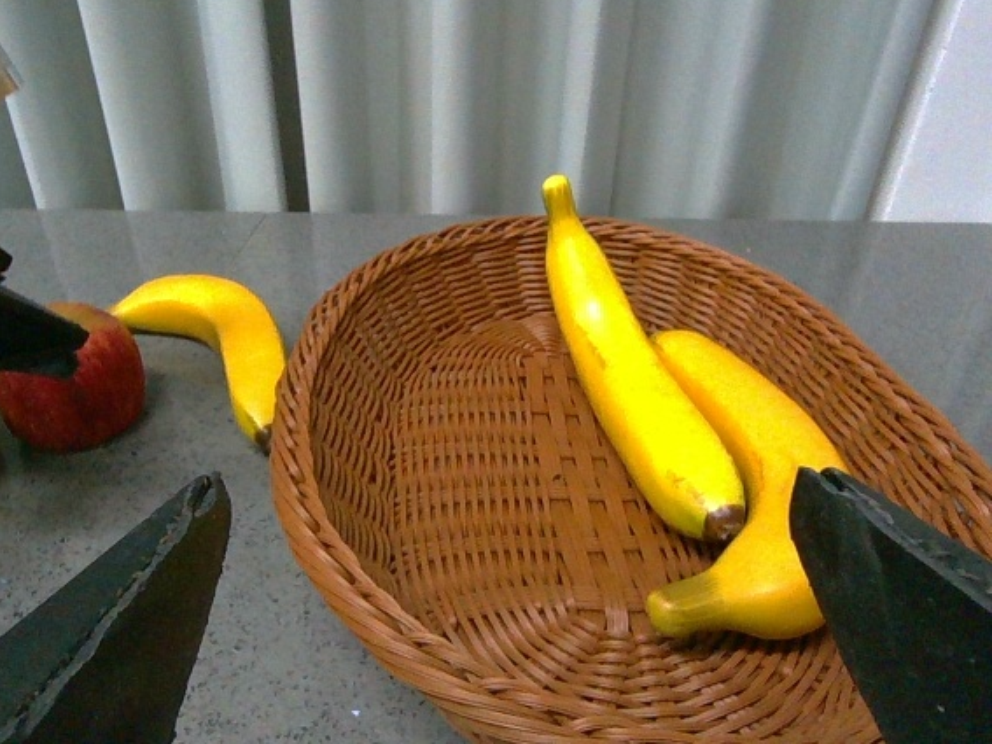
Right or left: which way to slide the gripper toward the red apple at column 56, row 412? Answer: Looks like left.
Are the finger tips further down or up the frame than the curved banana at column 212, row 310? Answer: In the frame, the finger tips appear further down.
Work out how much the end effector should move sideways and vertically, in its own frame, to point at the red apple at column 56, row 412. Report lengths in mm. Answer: To line the gripper up with the red apple at column 56, row 412 in its own frame, it should move 187 mm to the left and 127 mm down.
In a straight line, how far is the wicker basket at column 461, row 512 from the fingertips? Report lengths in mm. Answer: Estimated at 205 mm.
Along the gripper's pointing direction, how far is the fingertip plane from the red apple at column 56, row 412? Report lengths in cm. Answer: 18.8 cm ahead.
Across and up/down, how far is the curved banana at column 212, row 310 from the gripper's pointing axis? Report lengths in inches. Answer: Go 5.4 in to the left and 4.8 in down.
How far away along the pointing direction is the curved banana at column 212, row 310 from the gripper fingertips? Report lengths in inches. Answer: I'd say 11.1 in.
